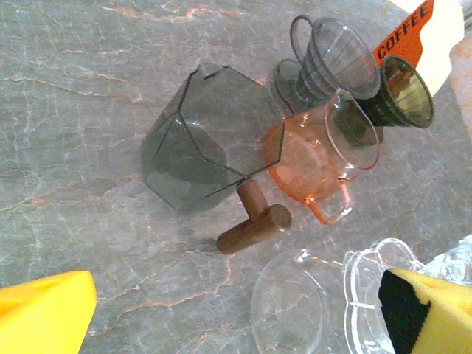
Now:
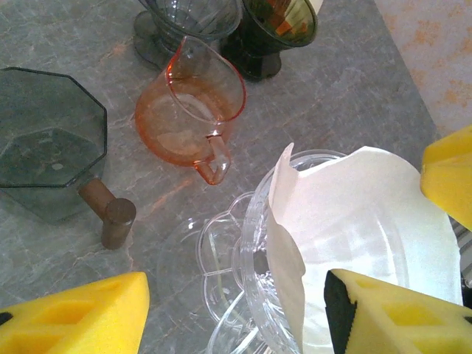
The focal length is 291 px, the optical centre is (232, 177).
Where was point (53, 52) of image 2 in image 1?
hidden
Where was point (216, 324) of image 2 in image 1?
out of view
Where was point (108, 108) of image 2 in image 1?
[242, 126]
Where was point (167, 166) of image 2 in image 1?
[276, 194]
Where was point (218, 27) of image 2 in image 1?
[357, 90]
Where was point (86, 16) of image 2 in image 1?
[242, 48]
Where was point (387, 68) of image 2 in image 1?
[467, 173]
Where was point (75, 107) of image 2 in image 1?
[264, 114]
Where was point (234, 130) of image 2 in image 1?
hidden
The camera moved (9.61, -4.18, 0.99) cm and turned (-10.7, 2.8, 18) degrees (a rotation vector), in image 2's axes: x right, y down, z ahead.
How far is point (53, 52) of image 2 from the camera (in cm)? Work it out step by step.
Match in image 1: hidden, so can't triangulate
Depth by eye ≈ 29.0 cm
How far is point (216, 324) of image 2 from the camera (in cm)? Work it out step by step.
Match in image 1: out of view, so can't triangulate
Depth by eye ≈ 28.2 cm
